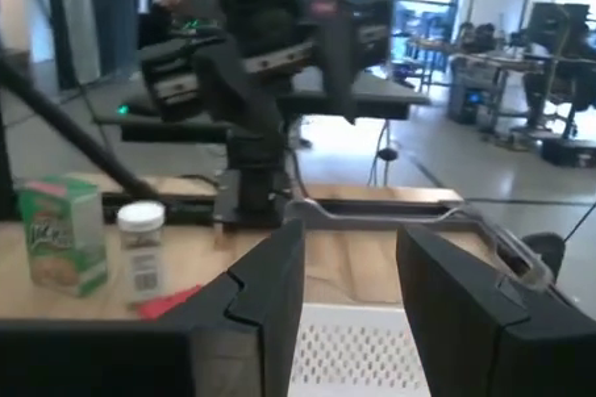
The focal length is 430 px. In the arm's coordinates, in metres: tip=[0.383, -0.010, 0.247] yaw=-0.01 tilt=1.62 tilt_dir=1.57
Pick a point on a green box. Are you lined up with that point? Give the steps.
Green box: at (61, 205)
Spot straight below the gripper: below the picture
Error right in the picture ≈ -0.259 m
Error up in the picture ≈ 0.298 m
Picture right, in the arm's axes = (cos(yaw), sin(yaw)) = (cos(-0.01), sin(-0.01)) = (1.000, -0.010)
Picture up, in the arm's axes = (-sin(yaw), cos(yaw)) = (0.010, 1.000)
Move = error right × picture right + error up × picture up = -0.259 × (1.000, -0.010) + 0.298 × (0.010, 1.000) = (-0.256, 0.301) m
Target = tip + move = (0.383, -0.010) + (-0.256, 0.301) = (0.127, 0.291) m
Length of the move = √((-0.256)² + 0.301²) = 0.395 m
Lined up (within 0.02 m)? 0.395 ≥ 0.02, so no
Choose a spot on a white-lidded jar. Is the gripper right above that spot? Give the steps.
White-lidded jar: at (140, 214)
Spot straight below the gripper: below the picture
Error right in the picture ≈ -0.179 m
Error up in the picture ≈ 0.299 m
Picture right, in the arm's axes = (cos(yaw), sin(yaw)) = (cos(-0.01), sin(-0.01)) = (1.000, -0.010)
Picture up, in the arm's axes = (-sin(yaw), cos(yaw)) = (0.010, 1.000)
Move = error right × picture right + error up × picture up = -0.179 × (1.000, -0.010) + 0.299 × (0.010, 1.000) = (-0.176, 0.301) m
Target = tip + move = (0.383, -0.010) + (-0.176, 0.301) = (0.207, 0.291) m
Length of the move = √((-0.176)² + 0.301²) = 0.349 m
Lined up (within 0.02 m)? 0.349 ≥ 0.02, so no
